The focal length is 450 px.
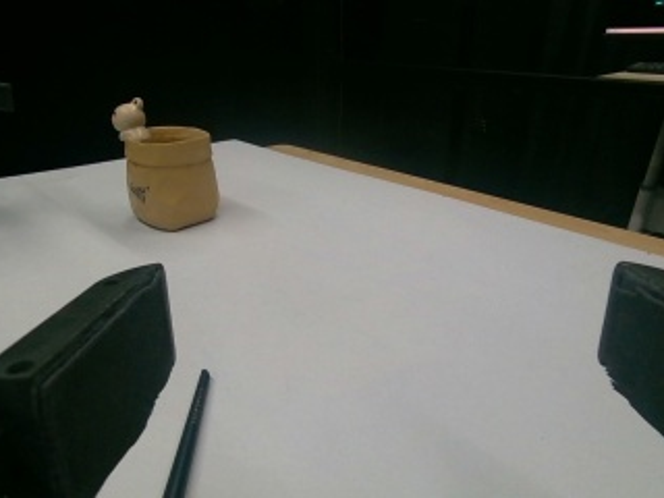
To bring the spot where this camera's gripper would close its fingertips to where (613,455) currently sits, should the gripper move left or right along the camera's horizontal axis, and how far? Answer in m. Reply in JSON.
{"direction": "right", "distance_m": 0.108}

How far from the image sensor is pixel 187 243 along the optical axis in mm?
380

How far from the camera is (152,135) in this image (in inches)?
16.59

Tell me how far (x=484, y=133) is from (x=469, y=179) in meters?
0.17

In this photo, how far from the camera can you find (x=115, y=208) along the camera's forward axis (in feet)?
1.48

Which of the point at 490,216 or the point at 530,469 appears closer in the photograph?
the point at 530,469

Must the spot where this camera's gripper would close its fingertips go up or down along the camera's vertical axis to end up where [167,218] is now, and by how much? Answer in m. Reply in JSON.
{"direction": "up", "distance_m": 0.033}

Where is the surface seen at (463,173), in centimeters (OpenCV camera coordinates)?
(49.2, -28.2, 167.0)

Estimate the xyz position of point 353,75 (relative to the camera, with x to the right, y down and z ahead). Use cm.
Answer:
(7.4, -58.8, 152.6)

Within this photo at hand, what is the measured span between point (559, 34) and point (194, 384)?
1.51 meters

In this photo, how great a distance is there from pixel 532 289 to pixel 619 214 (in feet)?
5.58

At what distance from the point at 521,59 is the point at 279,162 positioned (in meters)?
1.11

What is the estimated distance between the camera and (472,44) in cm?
137.0

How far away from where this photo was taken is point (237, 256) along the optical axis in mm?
360

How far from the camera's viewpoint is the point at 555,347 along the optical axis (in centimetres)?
25.7

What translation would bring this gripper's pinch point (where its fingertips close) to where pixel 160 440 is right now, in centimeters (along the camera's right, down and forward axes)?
(-8.6, 7.6, 8.4)

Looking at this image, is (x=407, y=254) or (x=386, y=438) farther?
(x=407, y=254)

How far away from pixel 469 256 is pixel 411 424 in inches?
7.54

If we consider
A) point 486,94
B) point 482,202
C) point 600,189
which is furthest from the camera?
point 600,189

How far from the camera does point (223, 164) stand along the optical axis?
0.60 metres

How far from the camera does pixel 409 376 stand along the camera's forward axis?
0.23 meters

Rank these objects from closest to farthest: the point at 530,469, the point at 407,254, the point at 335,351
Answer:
the point at 530,469 → the point at 335,351 → the point at 407,254

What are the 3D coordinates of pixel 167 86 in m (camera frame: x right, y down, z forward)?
(-0.319, -0.316, 0.879)

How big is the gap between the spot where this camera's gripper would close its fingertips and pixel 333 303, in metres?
0.19

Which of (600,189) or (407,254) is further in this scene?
(600,189)

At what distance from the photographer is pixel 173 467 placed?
180mm

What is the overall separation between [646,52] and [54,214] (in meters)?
1.59
